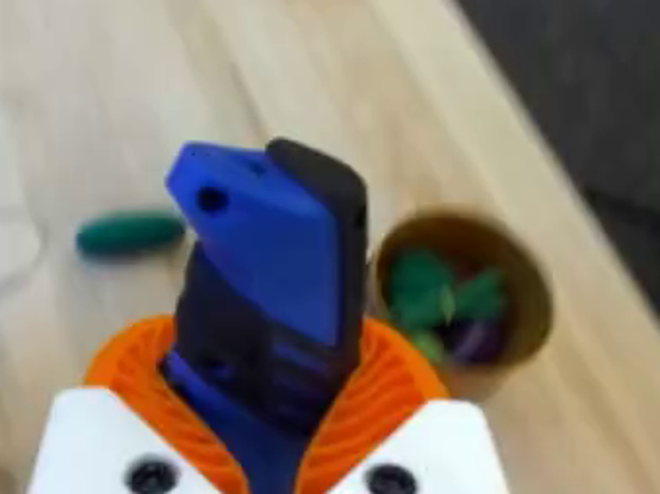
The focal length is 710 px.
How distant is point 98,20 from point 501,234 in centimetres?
41.7

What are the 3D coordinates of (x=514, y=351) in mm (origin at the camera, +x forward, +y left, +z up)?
(543, -135, -78)

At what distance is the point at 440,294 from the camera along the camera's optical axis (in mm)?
549

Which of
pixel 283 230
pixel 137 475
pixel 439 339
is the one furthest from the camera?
pixel 439 339

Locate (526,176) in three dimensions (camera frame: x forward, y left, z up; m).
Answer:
(0.713, -0.186, 0.068)

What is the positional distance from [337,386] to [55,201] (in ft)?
1.55

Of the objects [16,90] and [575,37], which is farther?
[575,37]

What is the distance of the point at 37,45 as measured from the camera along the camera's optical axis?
24.87 inches

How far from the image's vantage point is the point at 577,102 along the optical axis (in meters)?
1.99

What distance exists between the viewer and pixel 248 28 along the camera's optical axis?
70.4cm

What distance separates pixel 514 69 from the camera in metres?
1.99

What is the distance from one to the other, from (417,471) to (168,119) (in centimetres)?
55.1

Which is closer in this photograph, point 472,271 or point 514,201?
point 472,271

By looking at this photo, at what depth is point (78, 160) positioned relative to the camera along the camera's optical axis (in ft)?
1.94

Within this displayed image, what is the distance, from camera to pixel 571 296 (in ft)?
2.18

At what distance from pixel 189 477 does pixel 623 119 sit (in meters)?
2.08

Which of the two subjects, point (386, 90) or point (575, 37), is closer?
point (386, 90)

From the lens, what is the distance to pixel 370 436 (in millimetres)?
140

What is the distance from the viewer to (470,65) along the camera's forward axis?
0.76 metres

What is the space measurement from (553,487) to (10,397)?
0.42m

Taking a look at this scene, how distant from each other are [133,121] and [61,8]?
0.468 feet

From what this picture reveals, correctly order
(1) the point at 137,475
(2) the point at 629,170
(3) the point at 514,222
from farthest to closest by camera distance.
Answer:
(2) the point at 629,170, (3) the point at 514,222, (1) the point at 137,475

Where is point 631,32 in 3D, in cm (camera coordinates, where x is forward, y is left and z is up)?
(216.8, -85.1, 61.2)
